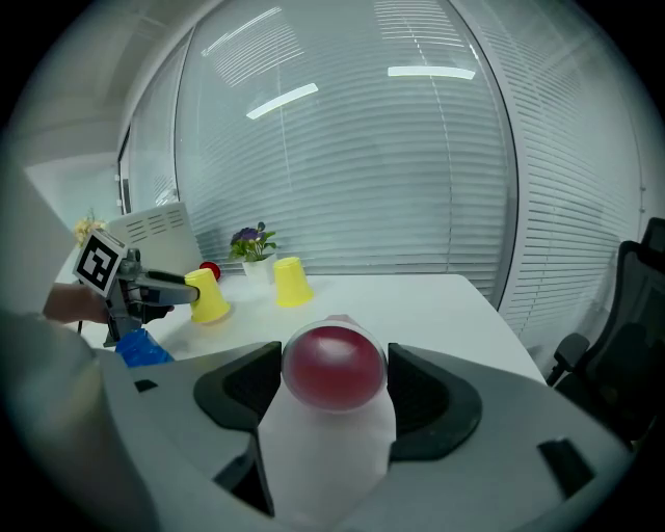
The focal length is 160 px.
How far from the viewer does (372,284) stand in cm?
31.8

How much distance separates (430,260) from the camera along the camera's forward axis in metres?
0.33

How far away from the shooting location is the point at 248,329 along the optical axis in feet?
0.73

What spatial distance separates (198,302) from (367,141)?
0.44 m

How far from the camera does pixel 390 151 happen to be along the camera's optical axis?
0.28 m

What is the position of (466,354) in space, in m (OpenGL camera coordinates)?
(0.147, -0.099, -0.129)

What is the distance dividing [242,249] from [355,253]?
0.27 metres

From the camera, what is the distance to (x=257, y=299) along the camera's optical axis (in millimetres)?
312

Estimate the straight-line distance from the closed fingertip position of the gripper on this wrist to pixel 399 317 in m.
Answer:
0.15

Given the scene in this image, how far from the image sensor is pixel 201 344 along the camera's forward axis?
0.621ft

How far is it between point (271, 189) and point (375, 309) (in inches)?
15.02

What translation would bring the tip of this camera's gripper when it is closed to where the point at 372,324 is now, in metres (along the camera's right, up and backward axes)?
(0.062, -0.030, -0.101)

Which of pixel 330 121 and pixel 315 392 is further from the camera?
pixel 330 121

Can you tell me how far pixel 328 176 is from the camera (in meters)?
0.33

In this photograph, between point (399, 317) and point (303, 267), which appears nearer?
point (399, 317)

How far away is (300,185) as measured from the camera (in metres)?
0.35

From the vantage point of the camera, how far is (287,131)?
1.021 ft

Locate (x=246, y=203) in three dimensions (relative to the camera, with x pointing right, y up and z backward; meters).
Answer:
(-0.255, 0.184, -0.412)

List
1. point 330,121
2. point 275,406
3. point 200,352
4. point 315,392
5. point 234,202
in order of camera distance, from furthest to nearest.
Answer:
point 234,202
point 330,121
point 200,352
point 275,406
point 315,392

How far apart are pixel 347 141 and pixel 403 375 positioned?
0.40 meters

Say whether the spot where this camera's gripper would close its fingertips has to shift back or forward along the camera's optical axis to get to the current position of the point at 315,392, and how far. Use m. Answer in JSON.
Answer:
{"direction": "back", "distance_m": 0.025}

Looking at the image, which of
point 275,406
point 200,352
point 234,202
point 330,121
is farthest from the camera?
point 234,202

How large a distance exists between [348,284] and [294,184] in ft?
0.90

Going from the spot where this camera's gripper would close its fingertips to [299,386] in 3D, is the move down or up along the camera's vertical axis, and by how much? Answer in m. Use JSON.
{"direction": "down", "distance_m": 0.021}

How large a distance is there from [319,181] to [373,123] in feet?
0.58

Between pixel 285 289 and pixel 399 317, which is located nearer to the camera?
pixel 399 317

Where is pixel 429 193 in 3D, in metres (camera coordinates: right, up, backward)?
(0.203, 0.151, -0.283)
